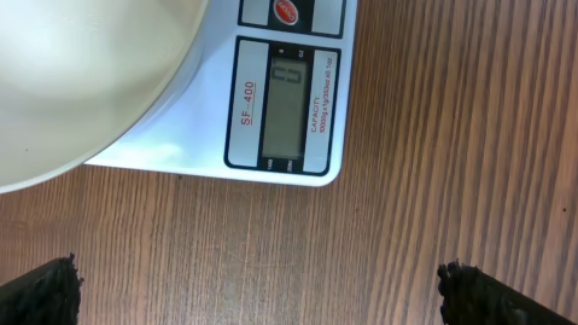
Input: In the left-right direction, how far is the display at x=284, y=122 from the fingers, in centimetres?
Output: right by 0.8 cm
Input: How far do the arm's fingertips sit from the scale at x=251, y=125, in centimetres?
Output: 11.6 cm
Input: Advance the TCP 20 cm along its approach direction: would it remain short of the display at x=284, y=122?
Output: no
